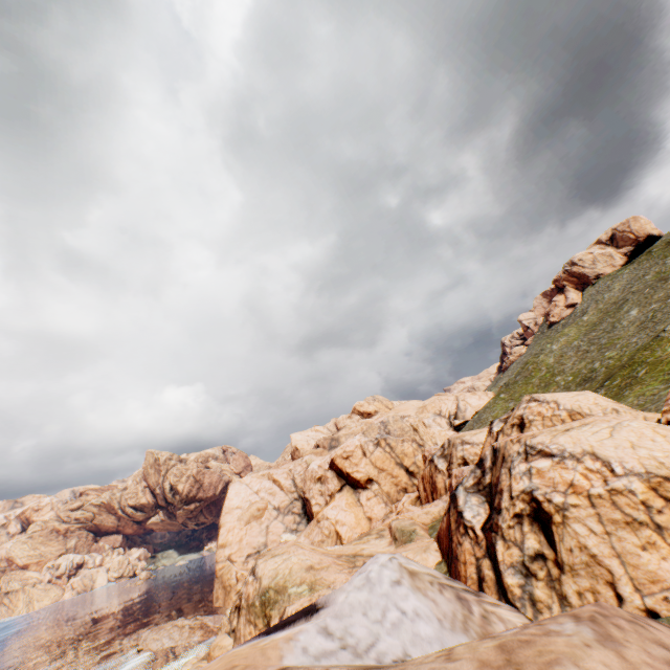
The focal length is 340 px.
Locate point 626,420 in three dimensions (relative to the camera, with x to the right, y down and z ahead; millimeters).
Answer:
(12980, 3798, 14914)

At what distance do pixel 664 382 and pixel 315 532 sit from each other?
170 ft

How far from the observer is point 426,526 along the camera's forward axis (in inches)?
1374

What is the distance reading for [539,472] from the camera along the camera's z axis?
1452cm

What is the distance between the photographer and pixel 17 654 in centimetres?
6022

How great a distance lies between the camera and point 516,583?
13.2 meters

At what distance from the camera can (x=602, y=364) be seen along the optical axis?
2108 inches

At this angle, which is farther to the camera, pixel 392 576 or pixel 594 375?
pixel 594 375

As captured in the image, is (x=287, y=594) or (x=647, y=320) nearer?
(x=287, y=594)

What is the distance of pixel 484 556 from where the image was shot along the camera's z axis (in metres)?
15.1

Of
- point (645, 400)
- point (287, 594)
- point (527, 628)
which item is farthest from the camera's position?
point (645, 400)

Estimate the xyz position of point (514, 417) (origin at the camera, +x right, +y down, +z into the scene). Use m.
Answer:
(15.99, 7.32, 29.84)

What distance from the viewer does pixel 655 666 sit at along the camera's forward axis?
2.61 metres

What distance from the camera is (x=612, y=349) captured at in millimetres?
56812

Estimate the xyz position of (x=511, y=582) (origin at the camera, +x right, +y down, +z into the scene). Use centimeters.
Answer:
(699, 981, 1327)

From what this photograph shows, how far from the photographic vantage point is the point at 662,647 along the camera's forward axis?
112 inches

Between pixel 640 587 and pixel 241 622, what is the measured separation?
89.1 feet

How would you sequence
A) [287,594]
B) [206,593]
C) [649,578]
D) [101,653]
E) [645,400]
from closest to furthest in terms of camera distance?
[649,578], [287,594], [645,400], [101,653], [206,593]

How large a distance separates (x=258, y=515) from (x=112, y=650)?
27.5 metres

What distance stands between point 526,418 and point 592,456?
53.8 feet

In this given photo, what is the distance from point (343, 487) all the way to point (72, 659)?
4674 centimetres

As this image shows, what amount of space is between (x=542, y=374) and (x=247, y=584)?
217 ft

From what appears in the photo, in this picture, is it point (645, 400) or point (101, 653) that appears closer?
point (645, 400)
